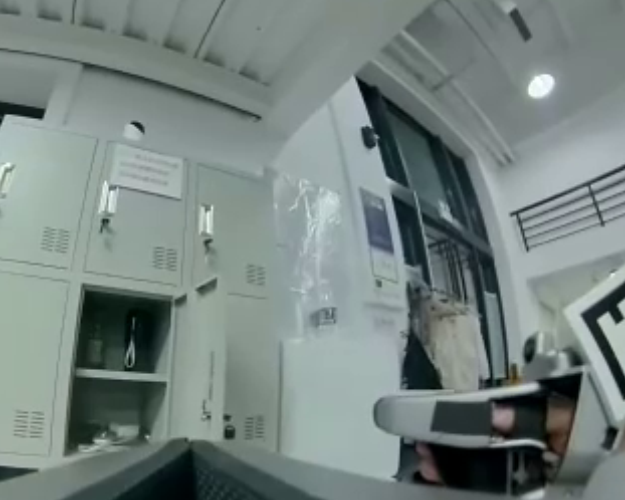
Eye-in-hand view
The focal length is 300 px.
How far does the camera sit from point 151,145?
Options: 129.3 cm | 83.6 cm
83.6 cm
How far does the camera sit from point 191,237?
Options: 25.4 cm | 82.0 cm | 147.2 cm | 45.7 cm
82.0 cm
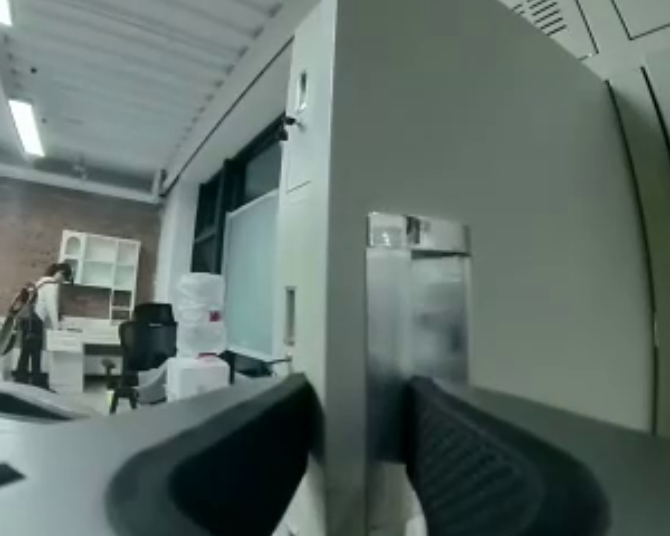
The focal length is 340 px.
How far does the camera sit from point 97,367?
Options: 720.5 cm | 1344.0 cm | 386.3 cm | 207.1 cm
386.3 cm
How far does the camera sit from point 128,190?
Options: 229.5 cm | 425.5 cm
425.5 cm
